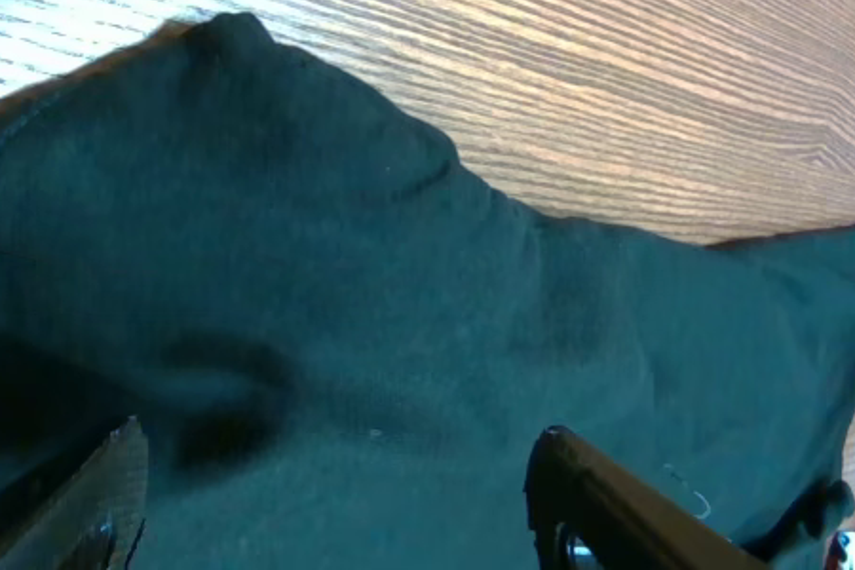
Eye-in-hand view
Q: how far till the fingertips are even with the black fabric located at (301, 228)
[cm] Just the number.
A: 6.7
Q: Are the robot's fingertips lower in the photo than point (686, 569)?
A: no
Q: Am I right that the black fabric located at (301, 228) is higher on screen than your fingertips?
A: yes
